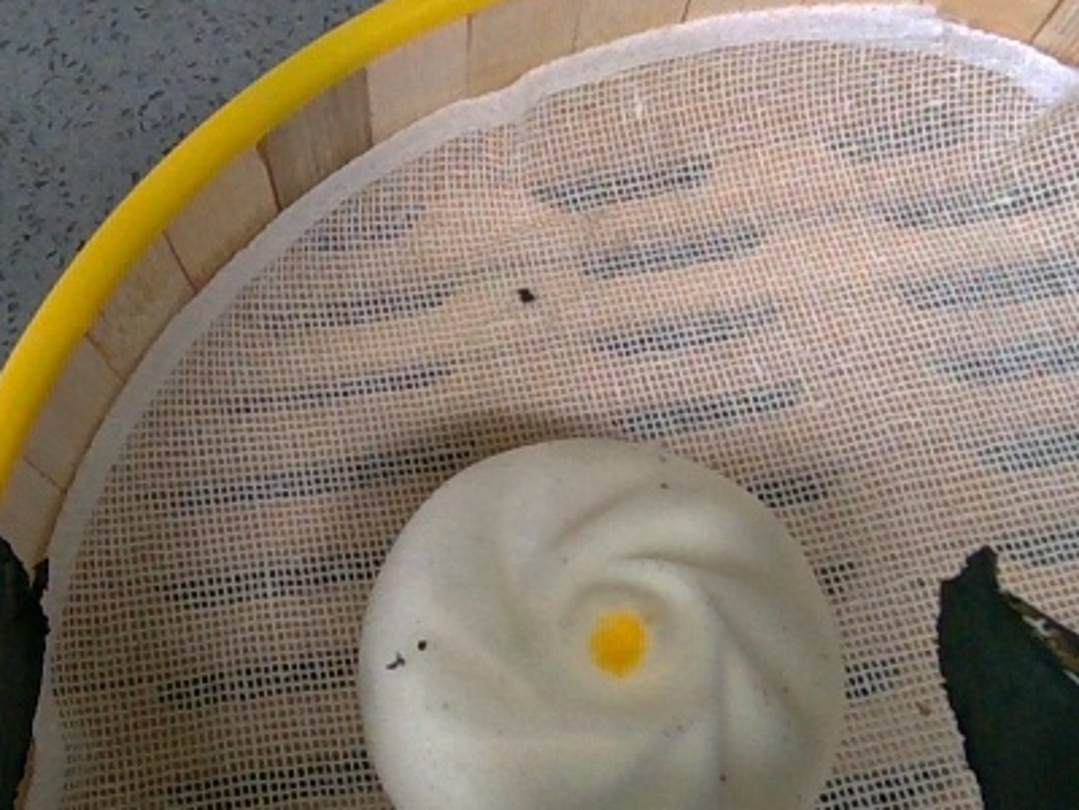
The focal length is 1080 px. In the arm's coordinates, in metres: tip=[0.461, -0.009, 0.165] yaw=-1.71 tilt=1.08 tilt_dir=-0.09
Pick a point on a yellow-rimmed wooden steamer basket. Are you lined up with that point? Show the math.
Yellow-rimmed wooden steamer basket: at (845, 201)
Spot straight below the gripper: (479, 667)
Gap right in the picture ≈ 0.061 m
Gap up in the picture ≈ 0.079 m
Picture right, in the arm's axes = (cos(yaw), sin(yaw)) = (cos(-1.71), sin(-1.71)) = (-0.139, -0.990)
Picture up, in the arm's axes = (-sin(yaw), cos(yaw)) = (0.990, -0.139)
Move = gap right * picture right + gap up * picture up = 0.061 * (-0.139, -0.990) + 0.079 * (0.990, -0.139) = (0.070, -0.071) m
Target = tip + move = (0.461, -0.009) + (0.070, -0.071) = (0.531, -0.080) m
Distance to move = sqrt(0.070^2 + (-0.071)^2) = 0.100 m
Lined up (within 0.02 m)? 0.100 >= 0.02, so no
